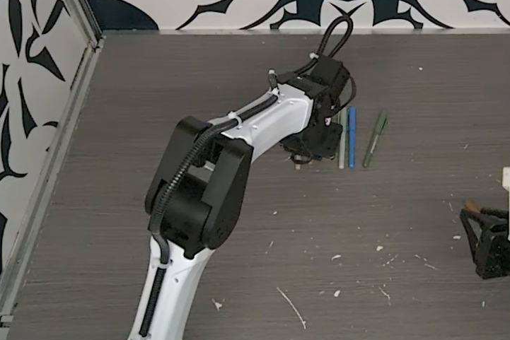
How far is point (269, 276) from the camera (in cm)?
89.0
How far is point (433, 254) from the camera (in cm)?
90.9
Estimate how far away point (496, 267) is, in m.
0.66
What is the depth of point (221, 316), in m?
0.85
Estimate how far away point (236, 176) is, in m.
0.58
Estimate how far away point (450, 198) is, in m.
0.97
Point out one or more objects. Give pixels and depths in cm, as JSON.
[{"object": "dark green pen", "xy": [379, 129], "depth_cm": 106.7}, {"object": "blue pen", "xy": [351, 114], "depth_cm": 109.0}]
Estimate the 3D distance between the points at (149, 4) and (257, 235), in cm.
61.8
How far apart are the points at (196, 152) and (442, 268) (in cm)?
48.8
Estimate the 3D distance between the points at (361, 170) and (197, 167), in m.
0.45
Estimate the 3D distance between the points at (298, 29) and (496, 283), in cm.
71.6
